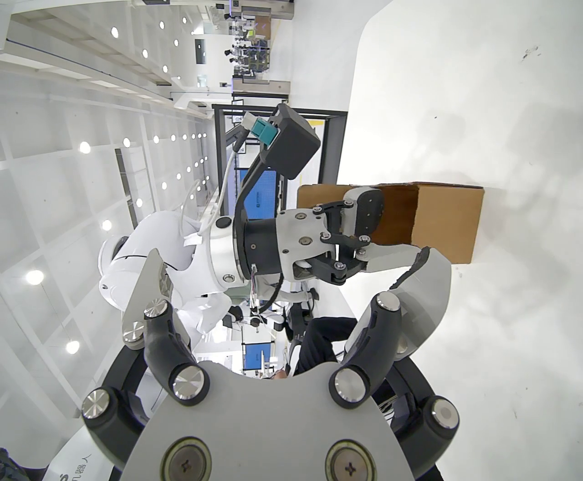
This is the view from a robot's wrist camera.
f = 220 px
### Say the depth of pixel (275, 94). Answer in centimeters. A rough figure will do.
357 cm

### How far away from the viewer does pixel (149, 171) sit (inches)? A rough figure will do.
193 in

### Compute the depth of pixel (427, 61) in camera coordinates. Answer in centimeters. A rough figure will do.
27 cm

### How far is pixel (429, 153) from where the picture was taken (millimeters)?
280 mm

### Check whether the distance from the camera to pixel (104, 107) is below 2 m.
nope

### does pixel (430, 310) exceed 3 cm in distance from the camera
yep

